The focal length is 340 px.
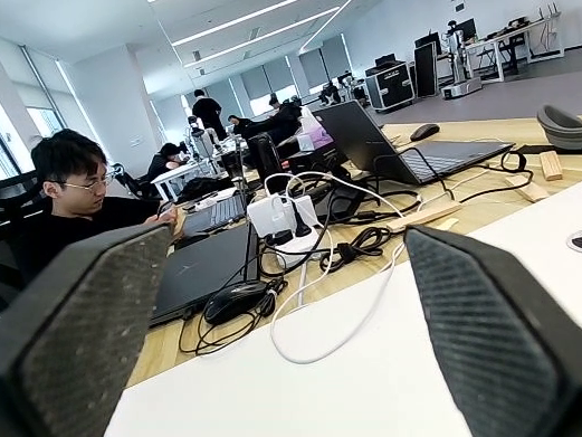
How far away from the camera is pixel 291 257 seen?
0.604m

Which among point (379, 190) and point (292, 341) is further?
point (379, 190)

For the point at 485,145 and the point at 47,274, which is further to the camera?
the point at 485,145

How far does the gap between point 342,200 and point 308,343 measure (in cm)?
45.2

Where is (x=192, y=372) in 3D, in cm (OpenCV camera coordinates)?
(-12.5, 19.6, 42.6)

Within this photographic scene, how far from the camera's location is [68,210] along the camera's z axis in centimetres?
110.7

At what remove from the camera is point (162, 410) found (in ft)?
1.260

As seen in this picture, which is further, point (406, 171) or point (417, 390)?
point (406, 171)

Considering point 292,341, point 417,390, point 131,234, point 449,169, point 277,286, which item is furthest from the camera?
point 449,169

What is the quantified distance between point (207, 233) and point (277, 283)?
535 mm

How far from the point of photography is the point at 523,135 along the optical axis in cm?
82.0

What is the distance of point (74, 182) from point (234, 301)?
840 millimetres

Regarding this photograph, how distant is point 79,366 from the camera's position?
61mm

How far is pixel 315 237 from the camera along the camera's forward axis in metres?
0.641

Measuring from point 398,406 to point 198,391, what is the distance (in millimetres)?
229

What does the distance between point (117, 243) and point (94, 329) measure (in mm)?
19

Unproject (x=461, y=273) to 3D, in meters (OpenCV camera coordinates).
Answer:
(0.036, 0.011, 0.070)

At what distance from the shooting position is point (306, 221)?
0.677 m

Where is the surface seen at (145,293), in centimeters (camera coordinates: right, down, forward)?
(-3.6, 1.9, 8.4)

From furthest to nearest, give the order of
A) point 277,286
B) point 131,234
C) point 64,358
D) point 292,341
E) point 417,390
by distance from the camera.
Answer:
1. point 277,286
2. point 292,341
3. point 417,390
4. point 131,234
5. point 64,358

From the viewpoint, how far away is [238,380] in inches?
15.07

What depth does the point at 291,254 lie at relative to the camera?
0.593 metres

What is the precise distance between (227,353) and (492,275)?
1.400ft
